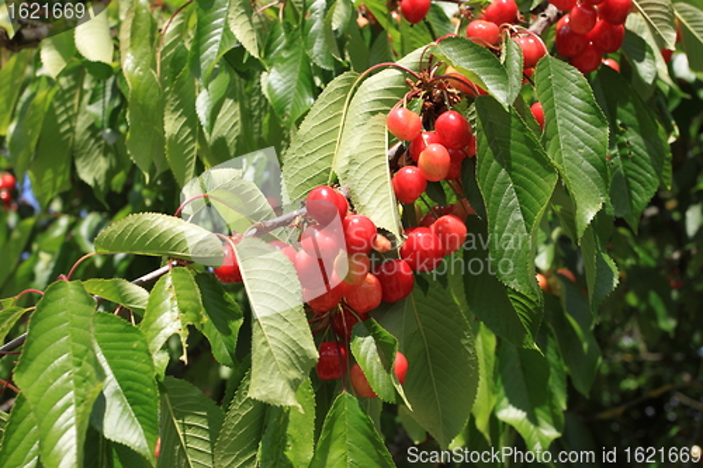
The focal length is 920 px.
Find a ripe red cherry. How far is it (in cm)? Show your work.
Location: (422, 249)
Opposite edges: (411, 228), (432, 269)
Size in pixels = sqrt((432 - 411)^2 + (269 - 228)^2) = 46 px
Real size ≈ 2.2 cm
Distance from the camera = focal length * real size / size in pixels = 920 * 2.2 / 46 = 44.0 cm
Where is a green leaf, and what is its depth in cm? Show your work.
Location: (512, 190)
Opposite edges: (495, 100), (522, 293)
Size in pixels = sqrt((522 - 495)^2 + (293 - 100)^2) = 195 px
Real size ≈ 9.1 cm
Distance from the camera = focal length * real size / size in pixels = 920 * 9.1 / 195 = 42.9 cm
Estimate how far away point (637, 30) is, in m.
0.569
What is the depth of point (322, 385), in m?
0.463
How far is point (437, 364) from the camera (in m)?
0.472
